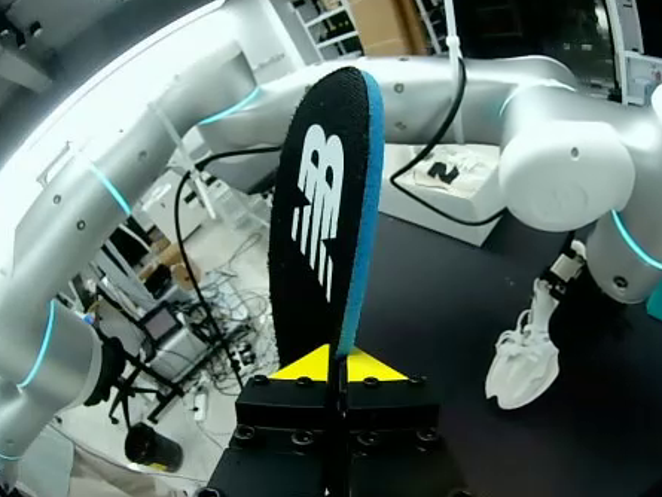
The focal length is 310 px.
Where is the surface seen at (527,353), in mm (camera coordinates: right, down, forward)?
(286, 158, 378)

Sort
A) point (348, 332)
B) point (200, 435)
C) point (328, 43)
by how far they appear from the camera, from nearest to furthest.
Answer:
point (348, 332), point (200, 435), point (328, 43)

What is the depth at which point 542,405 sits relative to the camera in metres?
0.366

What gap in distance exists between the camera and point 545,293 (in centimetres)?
34.8

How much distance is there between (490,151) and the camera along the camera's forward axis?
0.760 m

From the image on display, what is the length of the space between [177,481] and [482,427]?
1.782 metres

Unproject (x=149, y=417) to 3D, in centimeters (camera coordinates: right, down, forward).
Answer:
(-123.0, 115.4, 164.9)

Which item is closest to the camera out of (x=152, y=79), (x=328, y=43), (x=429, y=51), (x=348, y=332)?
(x=348, y=332)

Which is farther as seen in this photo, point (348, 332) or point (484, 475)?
point (484, 475)

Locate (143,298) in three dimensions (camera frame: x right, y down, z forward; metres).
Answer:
(-1.246, 0.342, 1.814)

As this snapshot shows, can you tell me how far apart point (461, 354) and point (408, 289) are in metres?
0.204

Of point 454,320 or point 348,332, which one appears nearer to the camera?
point 348,332

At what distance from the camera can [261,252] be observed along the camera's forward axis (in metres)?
2.617

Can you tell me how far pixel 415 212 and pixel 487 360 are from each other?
0.410 m

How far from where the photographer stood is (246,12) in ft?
12.501

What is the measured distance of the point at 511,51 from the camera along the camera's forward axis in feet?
11.092

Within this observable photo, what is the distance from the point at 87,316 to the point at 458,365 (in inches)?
75.59

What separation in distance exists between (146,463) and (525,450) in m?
1.791

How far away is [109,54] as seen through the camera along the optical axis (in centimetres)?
293.2

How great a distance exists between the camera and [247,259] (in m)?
2.619

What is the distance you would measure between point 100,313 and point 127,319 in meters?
0.352

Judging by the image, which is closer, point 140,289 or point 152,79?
point 140,289

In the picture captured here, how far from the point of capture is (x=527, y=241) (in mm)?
592
